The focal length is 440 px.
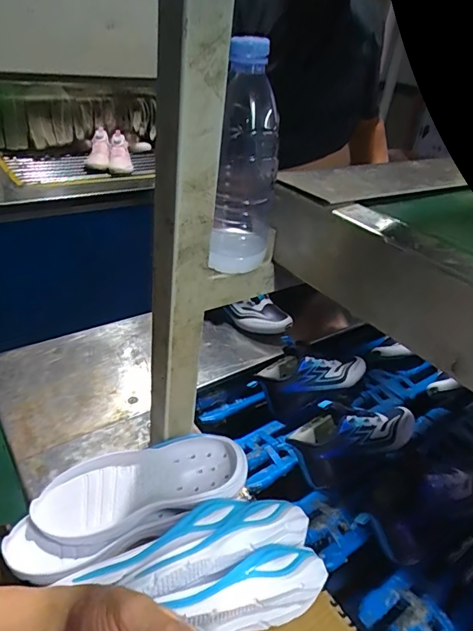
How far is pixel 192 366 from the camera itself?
483 mm

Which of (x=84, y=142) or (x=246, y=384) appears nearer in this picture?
(x=246, y=384)

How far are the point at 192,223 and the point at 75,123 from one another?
158.6 centimetres

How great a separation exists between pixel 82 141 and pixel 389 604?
1.830 metres

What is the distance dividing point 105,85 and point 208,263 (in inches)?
62.79

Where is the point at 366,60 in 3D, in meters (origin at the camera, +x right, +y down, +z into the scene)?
(0.257, -0.503, 0.874)

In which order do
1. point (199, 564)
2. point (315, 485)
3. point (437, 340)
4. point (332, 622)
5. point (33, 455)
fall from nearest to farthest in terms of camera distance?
point (437, 340) → point (199, 564) → point (332, 622) → point (33, 455) → point (315, 485)

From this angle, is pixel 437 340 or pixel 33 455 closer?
pixel 437 340

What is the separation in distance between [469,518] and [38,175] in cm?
168.1

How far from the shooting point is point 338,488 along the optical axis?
62.8 cm

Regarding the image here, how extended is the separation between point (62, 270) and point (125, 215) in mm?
290

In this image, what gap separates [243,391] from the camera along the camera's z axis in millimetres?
785

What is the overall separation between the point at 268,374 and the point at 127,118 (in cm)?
146.7

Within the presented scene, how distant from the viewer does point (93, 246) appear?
152.2 centimetres

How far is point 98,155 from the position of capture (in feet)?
5.134

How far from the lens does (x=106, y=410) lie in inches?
26.07

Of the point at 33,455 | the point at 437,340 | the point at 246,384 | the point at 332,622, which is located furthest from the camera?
the point at 246,384

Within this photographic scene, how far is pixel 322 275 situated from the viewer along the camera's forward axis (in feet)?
1.377

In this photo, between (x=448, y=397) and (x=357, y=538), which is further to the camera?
(x=448, y=397)

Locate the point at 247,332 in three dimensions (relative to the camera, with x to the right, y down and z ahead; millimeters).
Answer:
(21, 32, 855)

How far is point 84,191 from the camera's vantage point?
1334 millimetres

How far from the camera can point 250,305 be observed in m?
0.854

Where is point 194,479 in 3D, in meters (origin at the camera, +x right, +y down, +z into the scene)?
(-0.048, 0.186, 0.505)
